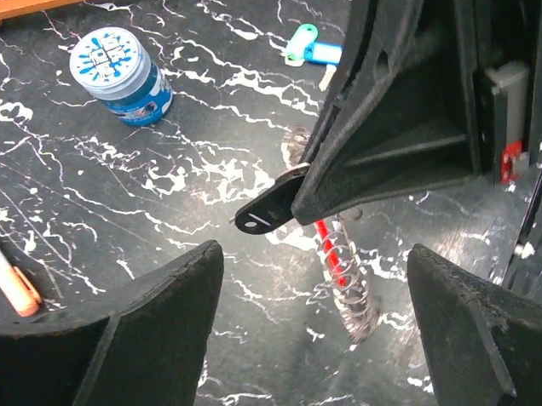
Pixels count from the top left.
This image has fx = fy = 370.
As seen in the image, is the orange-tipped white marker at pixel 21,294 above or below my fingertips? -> below
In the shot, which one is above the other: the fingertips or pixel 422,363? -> the fingertips
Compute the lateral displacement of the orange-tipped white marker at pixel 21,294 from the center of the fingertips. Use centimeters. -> 25.8 cm to the left
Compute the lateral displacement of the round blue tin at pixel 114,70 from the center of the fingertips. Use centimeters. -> 17.6 cm to the left
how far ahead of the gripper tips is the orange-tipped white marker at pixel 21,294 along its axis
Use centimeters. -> 6.1 cm
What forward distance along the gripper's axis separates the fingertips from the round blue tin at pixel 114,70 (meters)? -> 0.211 m
